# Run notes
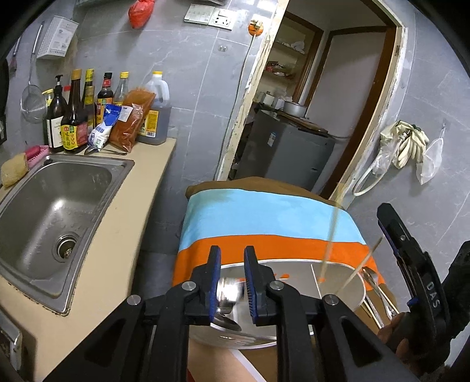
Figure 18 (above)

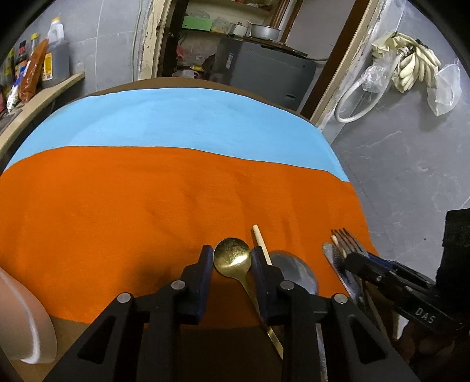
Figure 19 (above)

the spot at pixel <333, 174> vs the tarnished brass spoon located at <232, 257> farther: spot at pixel <333, 174>
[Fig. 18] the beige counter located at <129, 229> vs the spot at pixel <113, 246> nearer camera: spot at pixel <113, 246>
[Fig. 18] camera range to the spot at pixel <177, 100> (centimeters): 55
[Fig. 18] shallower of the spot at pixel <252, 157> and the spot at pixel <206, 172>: spot at pixel <206, 172>
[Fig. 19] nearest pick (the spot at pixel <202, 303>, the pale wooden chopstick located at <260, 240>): spot at pixel <202, 303>
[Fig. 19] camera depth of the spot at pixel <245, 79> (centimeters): 78
